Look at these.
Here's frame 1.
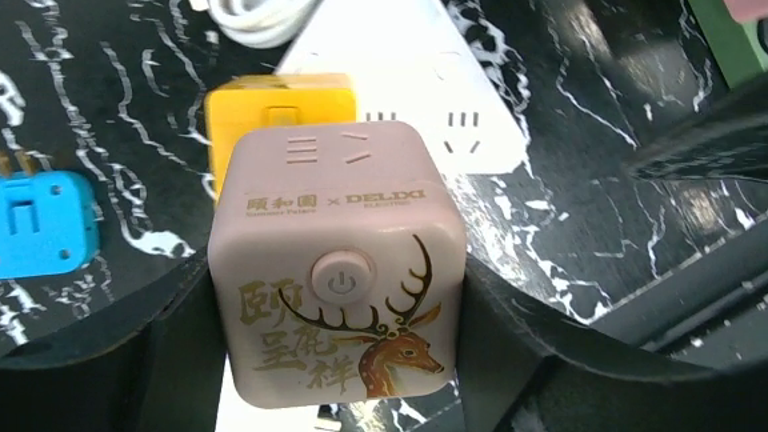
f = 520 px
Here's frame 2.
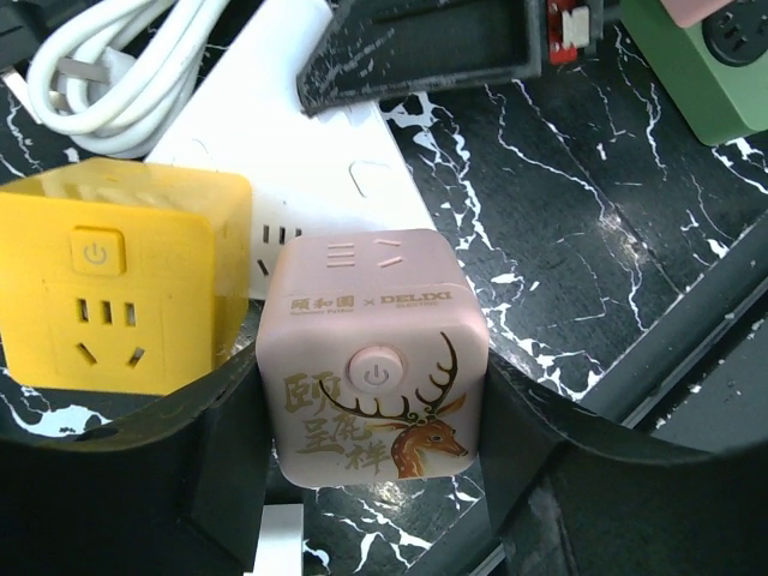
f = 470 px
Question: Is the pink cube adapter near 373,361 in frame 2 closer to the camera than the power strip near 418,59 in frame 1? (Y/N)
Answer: Y

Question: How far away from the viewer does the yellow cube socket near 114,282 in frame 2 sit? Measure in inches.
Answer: 5.0

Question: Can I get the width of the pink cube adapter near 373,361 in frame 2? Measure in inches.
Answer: 2.1

